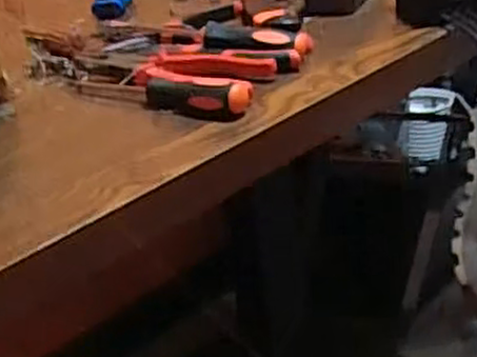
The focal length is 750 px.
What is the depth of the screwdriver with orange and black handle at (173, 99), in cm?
61.2
